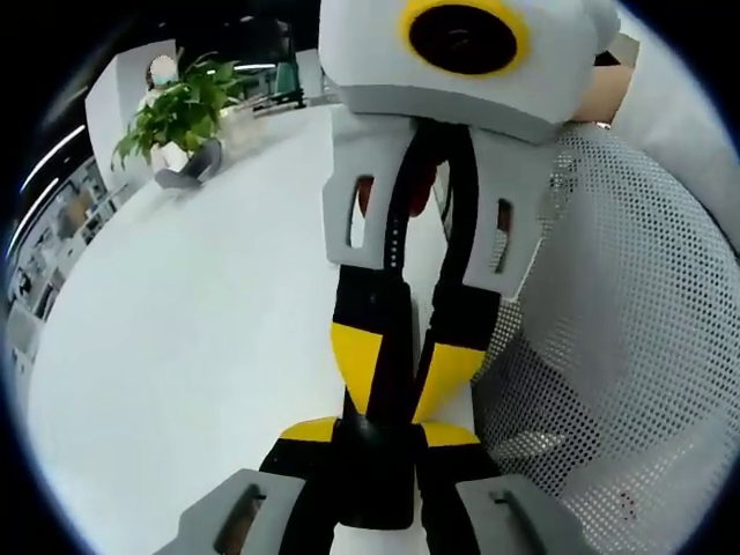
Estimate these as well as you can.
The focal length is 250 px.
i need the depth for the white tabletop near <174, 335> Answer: Roughly 15.7 centimeters.
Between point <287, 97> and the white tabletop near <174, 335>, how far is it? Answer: Roughly 170.2 centimeters.
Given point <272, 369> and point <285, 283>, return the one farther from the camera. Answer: Point <285, 283>.
